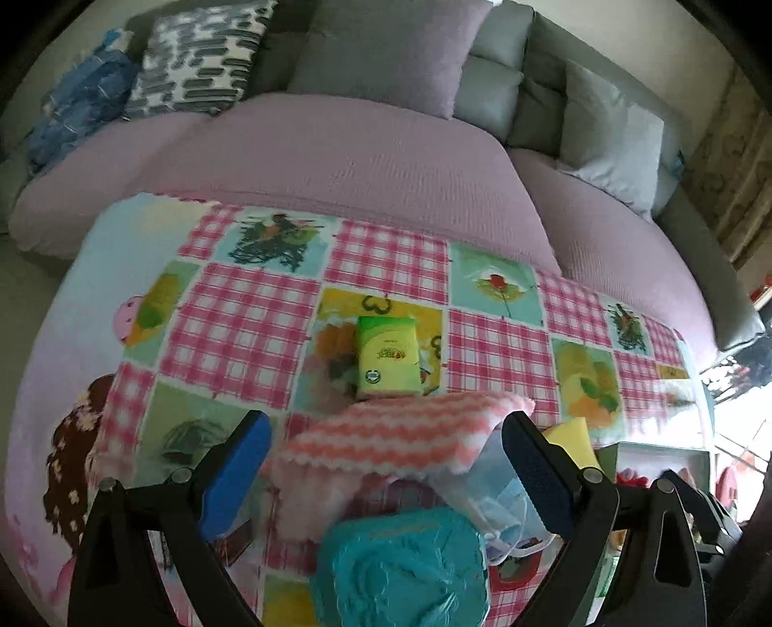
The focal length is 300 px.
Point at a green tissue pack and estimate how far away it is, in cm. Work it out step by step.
Location: (386, 357)
Edge pixels: (357, 357), (419, 353)
Size in pixels = sqrt((419 - 357)**2 + (357 - 353)**2) = 62 px
Actual size ~ 4.8 cm
Distance = focal length * actual size / size in pixels = 300 * 4.8 / 62 = 23.2 cm
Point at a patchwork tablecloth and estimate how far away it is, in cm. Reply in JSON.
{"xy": [251, 309], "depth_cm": 24.3}
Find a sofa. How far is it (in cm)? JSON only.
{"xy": [338, 159], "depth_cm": 39.4}
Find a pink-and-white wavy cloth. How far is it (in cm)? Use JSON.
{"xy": [401, 429], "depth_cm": 16.7}
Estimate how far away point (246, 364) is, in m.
0.218
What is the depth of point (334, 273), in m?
0.278
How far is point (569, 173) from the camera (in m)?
0.582
